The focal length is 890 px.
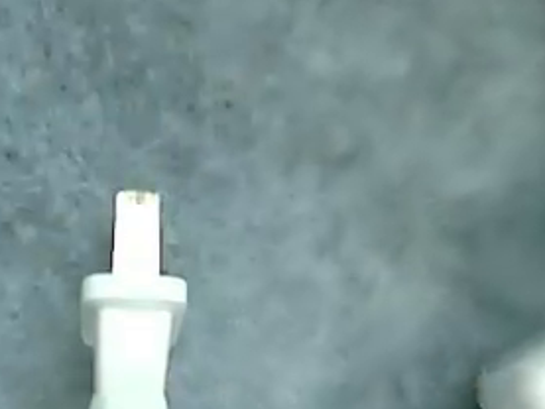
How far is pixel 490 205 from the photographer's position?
0.158m

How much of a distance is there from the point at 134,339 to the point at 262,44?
0.061 metres

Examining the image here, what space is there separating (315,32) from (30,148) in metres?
0.054

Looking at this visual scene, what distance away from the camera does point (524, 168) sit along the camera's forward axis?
159 mm

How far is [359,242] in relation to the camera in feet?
0.513

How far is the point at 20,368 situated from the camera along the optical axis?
15.2 centimetres

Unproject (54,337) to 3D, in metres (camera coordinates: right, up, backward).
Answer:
(-0.038, -0.023, -0.153)

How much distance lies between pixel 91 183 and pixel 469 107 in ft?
0.219

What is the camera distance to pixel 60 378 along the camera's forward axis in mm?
152

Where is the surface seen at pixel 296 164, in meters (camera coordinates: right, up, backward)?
(0.004, 0.007, -0.158)

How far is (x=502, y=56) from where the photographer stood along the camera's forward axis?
0.530 ft

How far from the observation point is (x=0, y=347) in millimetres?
152

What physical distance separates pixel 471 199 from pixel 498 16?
0.105 ft

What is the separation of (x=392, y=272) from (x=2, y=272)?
0.068 meters

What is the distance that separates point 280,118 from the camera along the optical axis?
159 mm

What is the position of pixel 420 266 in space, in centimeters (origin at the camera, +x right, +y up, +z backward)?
(2.5, -1.1, -15.6)

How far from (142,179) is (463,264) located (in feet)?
0.189

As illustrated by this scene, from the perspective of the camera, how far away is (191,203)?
15.6 centimetres
